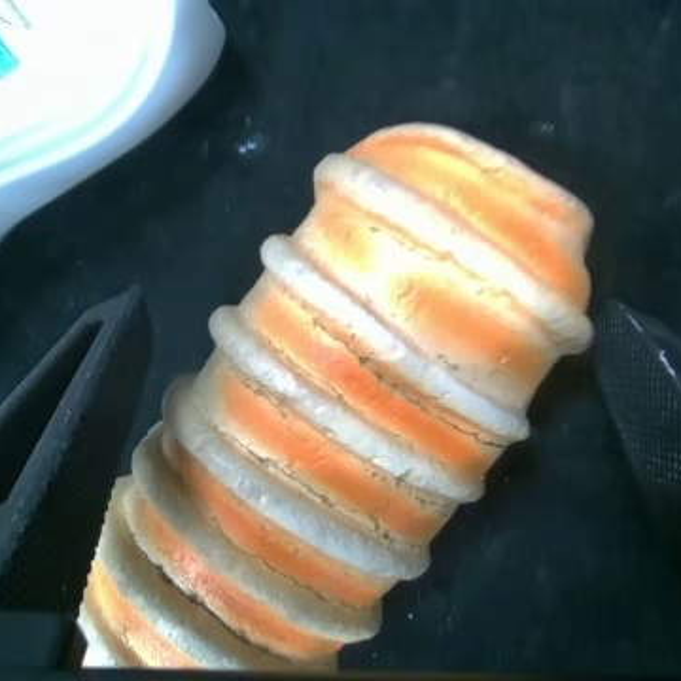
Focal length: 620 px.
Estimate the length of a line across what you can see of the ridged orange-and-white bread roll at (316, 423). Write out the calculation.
Actual size ≈ 5.5 cm
Edges: (214, 350), (449, 518)
Size in pixels = √((449 - 214)² + (518 - 350)²) = 289 px
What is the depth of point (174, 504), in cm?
11.4
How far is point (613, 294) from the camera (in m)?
0.13
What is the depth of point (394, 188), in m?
0.11
